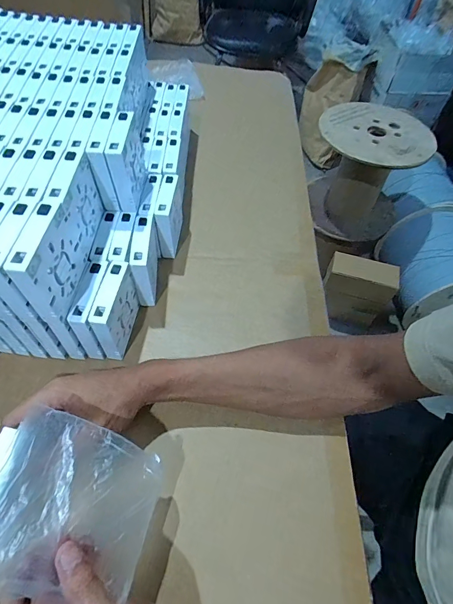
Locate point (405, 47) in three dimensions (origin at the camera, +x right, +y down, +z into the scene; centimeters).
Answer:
(81.4, -116.1, 160.2)

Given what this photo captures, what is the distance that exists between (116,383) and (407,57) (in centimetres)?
196.9

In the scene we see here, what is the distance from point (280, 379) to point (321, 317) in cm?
14.7

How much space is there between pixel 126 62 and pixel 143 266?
324mm

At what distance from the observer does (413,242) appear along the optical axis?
1198mm

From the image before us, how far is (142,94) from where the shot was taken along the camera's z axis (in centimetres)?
58.2

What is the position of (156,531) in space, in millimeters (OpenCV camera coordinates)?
(-66, 216, 332)

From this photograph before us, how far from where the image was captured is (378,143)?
102.5 centimetres

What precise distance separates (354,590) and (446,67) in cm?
206.9

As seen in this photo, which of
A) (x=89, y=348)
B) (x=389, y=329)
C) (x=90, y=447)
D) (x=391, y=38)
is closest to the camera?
(x=90, y=447)

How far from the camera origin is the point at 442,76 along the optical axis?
161.6cm

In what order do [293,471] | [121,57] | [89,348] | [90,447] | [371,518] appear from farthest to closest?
[121,57], [371,518], [89,348], [293,471], [90,447]

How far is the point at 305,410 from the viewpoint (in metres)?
0.373

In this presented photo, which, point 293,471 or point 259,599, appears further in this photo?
point 293,471

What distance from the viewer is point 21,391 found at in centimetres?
39.8

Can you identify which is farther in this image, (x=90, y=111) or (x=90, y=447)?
(x=90, y=111)

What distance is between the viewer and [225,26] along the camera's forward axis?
6.654ft

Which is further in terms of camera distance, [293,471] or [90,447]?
[293,471]

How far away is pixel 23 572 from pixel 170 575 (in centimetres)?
16.0

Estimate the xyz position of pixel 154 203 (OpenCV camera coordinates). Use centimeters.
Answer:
(-9.6, -13.2, 46.9)

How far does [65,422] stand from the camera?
0.288 m

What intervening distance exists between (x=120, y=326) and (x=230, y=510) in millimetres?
228

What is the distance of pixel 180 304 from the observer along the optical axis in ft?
1.585
